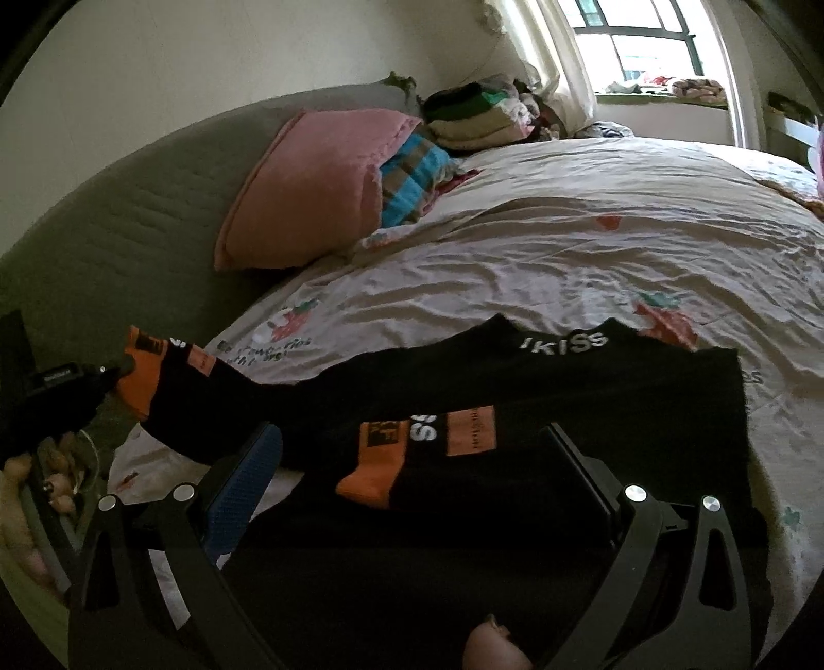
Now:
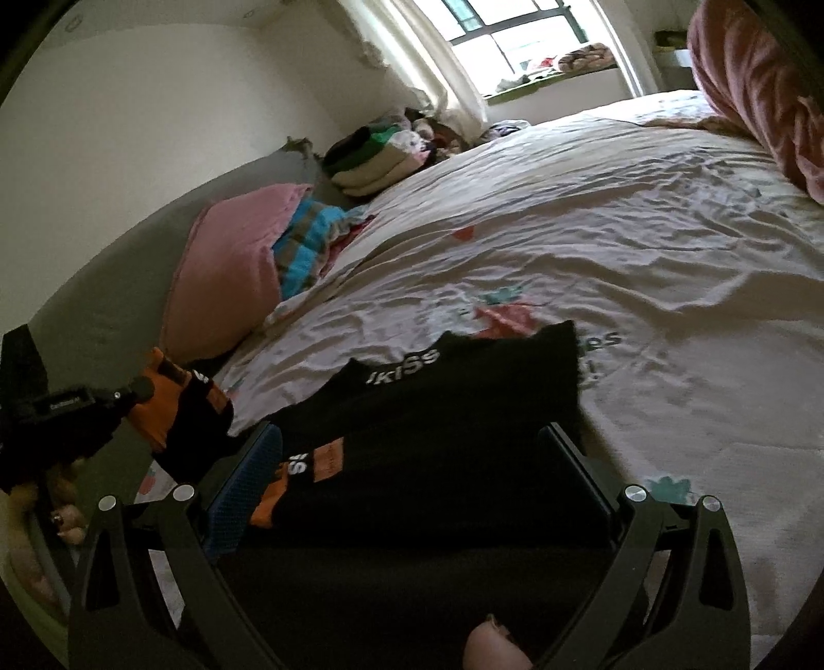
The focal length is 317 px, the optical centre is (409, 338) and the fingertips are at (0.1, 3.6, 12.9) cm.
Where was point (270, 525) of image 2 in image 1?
[383, 505]
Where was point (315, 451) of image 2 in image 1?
[449, 415]
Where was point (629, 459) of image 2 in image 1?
[775, 489]
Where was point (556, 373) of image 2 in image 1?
[730, 396]
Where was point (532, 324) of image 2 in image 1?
[693, 339]
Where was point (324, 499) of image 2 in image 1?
[465, 480]
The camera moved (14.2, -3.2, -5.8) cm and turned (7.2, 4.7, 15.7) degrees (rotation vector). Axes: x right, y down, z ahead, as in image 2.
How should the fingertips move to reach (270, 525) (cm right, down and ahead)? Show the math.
Same point in image 1: (383, 505)
Lens distortion: too large to triangulate
Estimated depth ~ 25.7 cm
Right of the camera ~ -14.1 cm
Down from the camera ~ 19.0 cm
From the fingertips = (right, down, depth) - fingertips = (-14.1, 19.0, 25.7) - (0.1, 3.6, 12.9) = (-14.2, 15.4, 12.8) cm
Between the fingers? no
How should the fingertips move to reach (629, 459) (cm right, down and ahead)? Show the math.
Same point in image 1: (775, 489)
Lens distortion: too large to triangulate
Estimated depth ~ 15.4 cm
Right of the camera ~ 14.0 cm
Down from the camera ~ 7.7 cm
From the fingertips = (right, down, depth) - fingertips = (14.0, 7.7, 15.4) - (0.1, 3.6, 12.9) = (13.9, 4.1, 2.5) cm
Between the fingers? no
